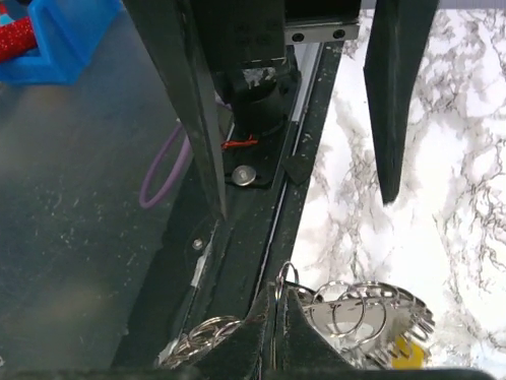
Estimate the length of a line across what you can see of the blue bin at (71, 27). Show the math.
True size ≈ 9.2 cm
Edge pixels: (33, 26), (85, 66)
Apparent size = √((85 - 33)² + (66 - 26)²) = 66 px
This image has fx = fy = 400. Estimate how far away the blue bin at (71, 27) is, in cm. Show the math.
Distance from the camera = focal length × true size / apparent size = 400 × 9.2 / 66 = 55.8 cm
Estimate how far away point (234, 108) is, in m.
0.476
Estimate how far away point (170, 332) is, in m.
0.406
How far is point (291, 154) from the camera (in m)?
0.497
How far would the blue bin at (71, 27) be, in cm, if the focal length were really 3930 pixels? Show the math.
Distance from the camera = focal length × true size / apparent size = 3930 × 9.2 / 66 = 547.8 cm
